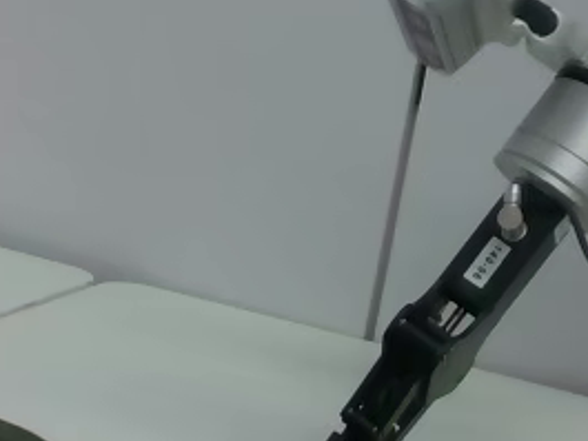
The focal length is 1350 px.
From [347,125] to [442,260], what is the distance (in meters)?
0.098

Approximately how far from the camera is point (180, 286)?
33.63 inches

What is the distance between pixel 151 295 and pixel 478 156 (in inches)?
8.50

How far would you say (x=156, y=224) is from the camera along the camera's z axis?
854 mm

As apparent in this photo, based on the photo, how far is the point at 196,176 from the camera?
33.09 inches

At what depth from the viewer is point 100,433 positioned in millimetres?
602

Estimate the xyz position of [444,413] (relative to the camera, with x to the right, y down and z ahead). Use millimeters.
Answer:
(79, 101, 712)

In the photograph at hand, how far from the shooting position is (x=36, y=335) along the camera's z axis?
72.2cm

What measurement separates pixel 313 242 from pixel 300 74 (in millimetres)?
102

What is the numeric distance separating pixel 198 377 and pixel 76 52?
10.22 inches

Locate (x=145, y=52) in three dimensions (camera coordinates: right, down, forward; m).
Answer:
(-0.092, -0.105, 0.839)

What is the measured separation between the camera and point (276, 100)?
818 millimetres

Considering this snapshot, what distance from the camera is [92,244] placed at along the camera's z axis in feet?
2.855

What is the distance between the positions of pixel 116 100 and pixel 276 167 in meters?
0.113

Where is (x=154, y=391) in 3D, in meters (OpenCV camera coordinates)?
(-0.070, 0.085, 0.668)

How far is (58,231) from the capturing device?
2.876ft

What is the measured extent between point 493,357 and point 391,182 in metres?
0.119

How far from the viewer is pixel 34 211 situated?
88.0 centimetres
